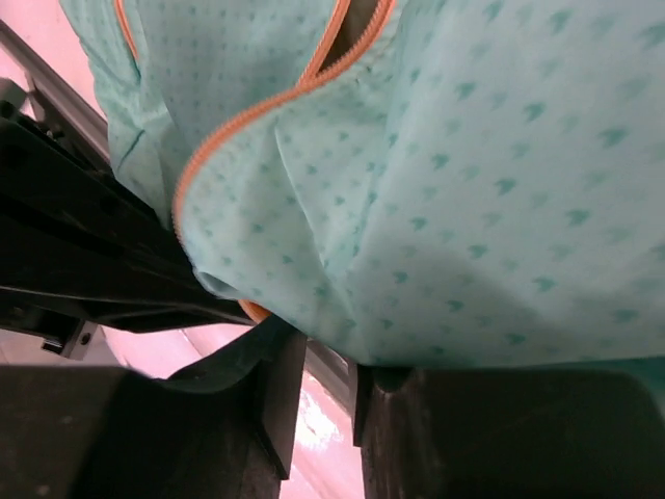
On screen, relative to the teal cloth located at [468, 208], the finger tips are lower.
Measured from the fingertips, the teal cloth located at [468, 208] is 9.0 cm away.
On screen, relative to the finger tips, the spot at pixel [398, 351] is lower.
